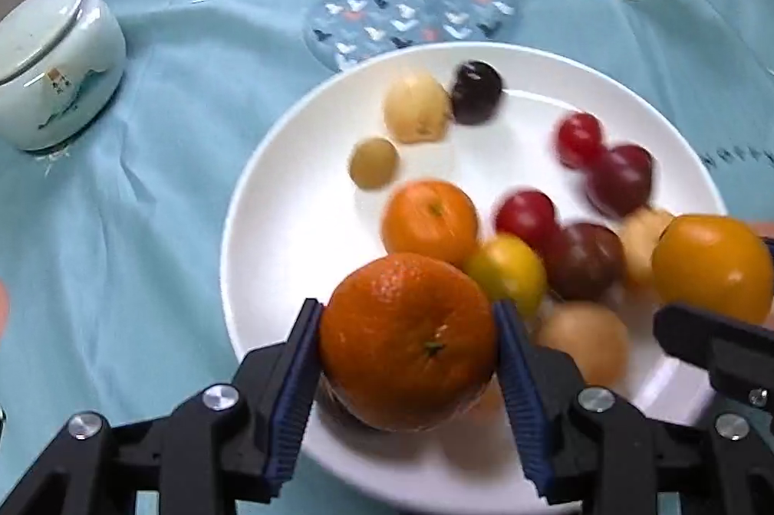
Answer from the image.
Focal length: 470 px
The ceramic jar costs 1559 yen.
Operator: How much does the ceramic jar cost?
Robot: The ceramic jar costs 1559 yen.
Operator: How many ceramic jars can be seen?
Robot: There is one ceramic jar.
Operator: What's the distance from my viewpoint to the deep orange mandarin at x=406, y=339? No need to be exact. Use a full sentence.
Robot: The distance from the camera to the deep orange mandarin at x=406, y=339 is 10 cm.
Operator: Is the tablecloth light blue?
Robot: Yes, the tablecloth is light blue.
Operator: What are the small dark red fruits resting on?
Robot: On a white plate.
Operator: Give me the depth of the white plate at x=284, y=193. No need to be exact. Use a full sentence.
Robot: The image puts the white plate at x=284, y=193 at a depth of 24 cm.
Operator: For a two-finger grasp, how wide is the deep orange mandarin at x=406, y=339? No need to be exact. Use a full sentence.
Robot: The width of the deep orange mandarin at x=406, y=339 is 4 cm.
